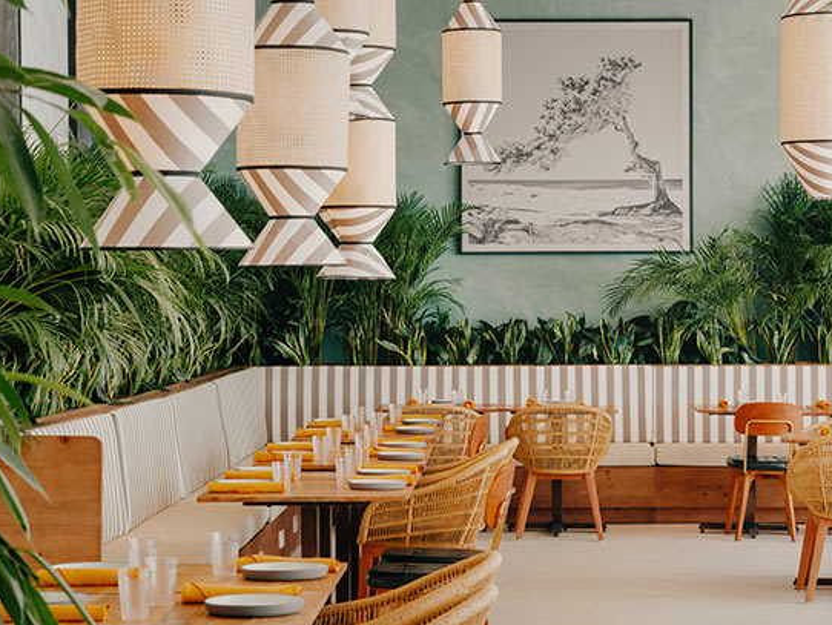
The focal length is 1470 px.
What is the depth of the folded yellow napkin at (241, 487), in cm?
611.7
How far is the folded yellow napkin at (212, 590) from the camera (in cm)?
373.0
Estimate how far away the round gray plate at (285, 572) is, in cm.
405.5
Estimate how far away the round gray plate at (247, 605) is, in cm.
354.7
